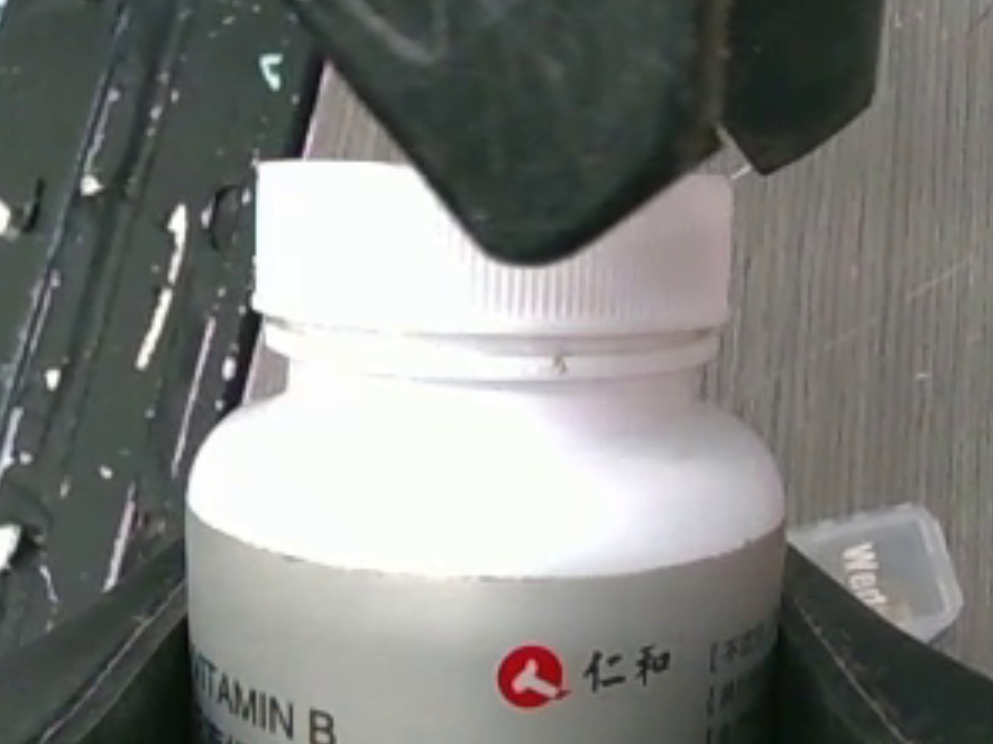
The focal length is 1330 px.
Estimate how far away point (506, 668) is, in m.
0.090
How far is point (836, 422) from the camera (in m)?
0.329
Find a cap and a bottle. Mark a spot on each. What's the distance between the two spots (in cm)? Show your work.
Cap: at (361, 250), depth ≈ 9.4 cm
Bottle: at (489, 547), depth ≈ 9.0 cm
Gap in the image plane ≈ 2.2 cm
Depth gap = 9.4 − 9.0 = 0.4 cm
Distance = √(gap in the image plane² + depth gap²) = √(2.2² + 0.4²) = 2.2 cm
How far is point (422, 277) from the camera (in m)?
0.093
